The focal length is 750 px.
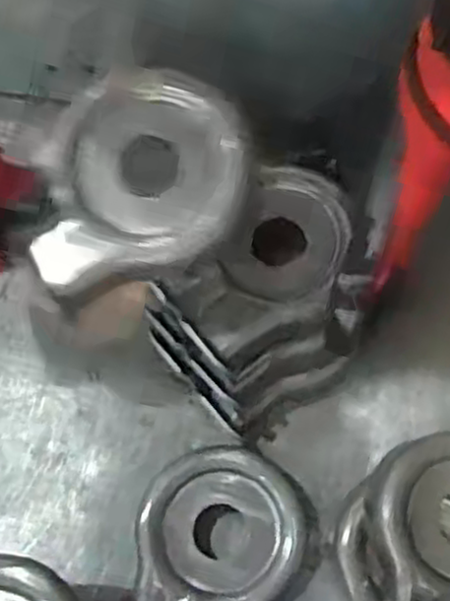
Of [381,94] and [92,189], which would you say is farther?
[381,94]

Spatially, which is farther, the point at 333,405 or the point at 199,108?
the point at 333,405

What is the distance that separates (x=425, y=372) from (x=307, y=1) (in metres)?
0.242

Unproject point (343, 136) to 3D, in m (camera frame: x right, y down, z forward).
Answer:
(0.076, -0.104, 0.487)

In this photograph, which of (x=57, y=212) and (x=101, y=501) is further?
(x=101, y=501)

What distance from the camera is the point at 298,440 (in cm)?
46.5

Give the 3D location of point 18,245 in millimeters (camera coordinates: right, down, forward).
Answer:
(-95, -25, 354)

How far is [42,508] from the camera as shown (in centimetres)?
44.9

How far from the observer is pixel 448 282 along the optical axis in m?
0.483

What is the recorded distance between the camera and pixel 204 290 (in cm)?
41.8

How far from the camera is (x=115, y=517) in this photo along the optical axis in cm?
44.6

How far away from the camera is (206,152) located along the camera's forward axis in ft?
1.173

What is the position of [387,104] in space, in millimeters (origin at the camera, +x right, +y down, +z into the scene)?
(102, -121, 477)

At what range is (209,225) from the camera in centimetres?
35.7

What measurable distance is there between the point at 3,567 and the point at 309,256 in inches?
9.18

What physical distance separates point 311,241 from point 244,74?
0.128 metres

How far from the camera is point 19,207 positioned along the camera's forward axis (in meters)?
0.343

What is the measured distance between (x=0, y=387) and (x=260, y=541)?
19.0 centimetres

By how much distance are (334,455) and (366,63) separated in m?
0.245

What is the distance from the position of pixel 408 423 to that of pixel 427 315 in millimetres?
72

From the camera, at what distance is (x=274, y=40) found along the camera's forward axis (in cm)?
48.9
